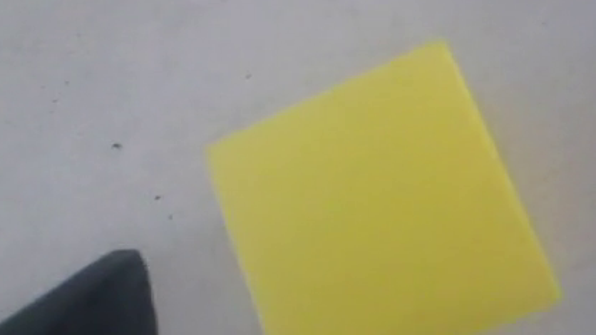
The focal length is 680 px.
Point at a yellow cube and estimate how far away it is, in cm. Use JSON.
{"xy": [385, 244], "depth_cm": 14.0}
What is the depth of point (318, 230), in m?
0.144
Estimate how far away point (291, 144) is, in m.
0.148
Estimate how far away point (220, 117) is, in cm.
22.3
